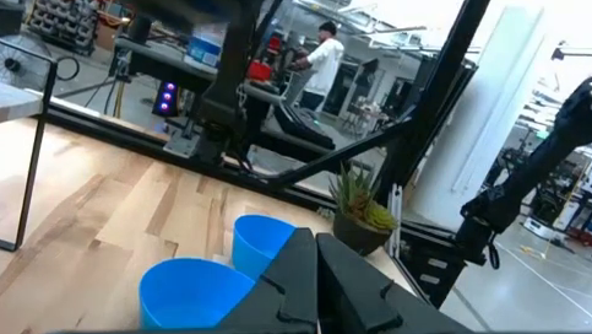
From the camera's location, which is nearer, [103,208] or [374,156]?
[103,208]

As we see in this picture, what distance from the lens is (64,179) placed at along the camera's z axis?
0.65 meters

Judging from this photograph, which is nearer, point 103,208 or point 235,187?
point 103,208

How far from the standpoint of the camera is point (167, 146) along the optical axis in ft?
3.26

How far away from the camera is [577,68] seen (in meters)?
4.72

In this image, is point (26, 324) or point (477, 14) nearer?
point (26, 324)

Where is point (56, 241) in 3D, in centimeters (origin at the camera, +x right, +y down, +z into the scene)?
(-29.7, 9.2, 47.7)

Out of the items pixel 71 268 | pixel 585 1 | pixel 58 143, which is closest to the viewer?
pixel 71 268

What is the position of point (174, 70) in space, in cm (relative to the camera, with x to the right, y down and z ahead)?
(-37.9, -29.9, 123.0)

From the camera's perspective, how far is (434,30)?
5179mm

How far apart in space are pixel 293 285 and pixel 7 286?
0.42 meters

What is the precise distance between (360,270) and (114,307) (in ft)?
1.34

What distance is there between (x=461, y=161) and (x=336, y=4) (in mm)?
2487

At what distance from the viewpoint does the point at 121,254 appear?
509mm

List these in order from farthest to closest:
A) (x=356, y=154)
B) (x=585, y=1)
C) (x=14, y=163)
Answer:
(x=585, y=1) → (x=356, y=154) → (x=14, y=163)

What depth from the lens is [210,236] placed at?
26.24 inches

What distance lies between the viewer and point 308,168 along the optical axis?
1.04 metres

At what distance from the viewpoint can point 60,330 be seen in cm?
35.0

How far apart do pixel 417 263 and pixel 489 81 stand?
3.86 m

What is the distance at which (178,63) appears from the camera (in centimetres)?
122.0

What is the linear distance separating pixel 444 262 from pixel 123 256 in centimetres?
84.5

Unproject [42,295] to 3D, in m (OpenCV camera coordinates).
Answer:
(-0.254, 0.128, 0.382)

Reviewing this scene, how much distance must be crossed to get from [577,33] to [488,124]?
1.45 metres
